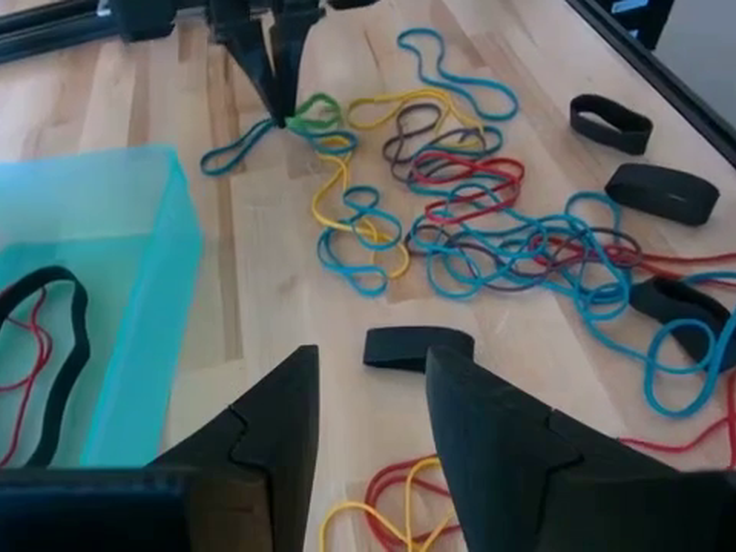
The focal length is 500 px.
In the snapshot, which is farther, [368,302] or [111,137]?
[111,137]

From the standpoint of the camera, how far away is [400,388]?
25.8 cm

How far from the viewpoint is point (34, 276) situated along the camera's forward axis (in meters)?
0.307

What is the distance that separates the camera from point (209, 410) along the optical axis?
0.261 m

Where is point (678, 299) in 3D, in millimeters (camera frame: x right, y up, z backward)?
(152, -12, -255)

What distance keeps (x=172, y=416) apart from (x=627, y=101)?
1.218 feet

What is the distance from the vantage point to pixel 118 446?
20.9 cm

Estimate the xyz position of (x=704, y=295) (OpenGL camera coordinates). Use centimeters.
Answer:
(16.4, -0.9, -25.4)

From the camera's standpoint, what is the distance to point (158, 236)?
10.16 inches

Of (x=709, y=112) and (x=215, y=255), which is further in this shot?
(x=709, y=112)

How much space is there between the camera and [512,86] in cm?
39.4

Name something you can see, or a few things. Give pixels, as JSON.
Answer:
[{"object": "red band", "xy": [16, 384]}]

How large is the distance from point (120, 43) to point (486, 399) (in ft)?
1.898

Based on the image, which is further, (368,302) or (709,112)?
(709,112)

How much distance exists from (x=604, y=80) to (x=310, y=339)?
29.9 centimetres

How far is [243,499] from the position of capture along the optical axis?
45 millimetres

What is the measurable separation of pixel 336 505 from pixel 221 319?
5.02 inches

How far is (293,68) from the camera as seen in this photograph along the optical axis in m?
0.336
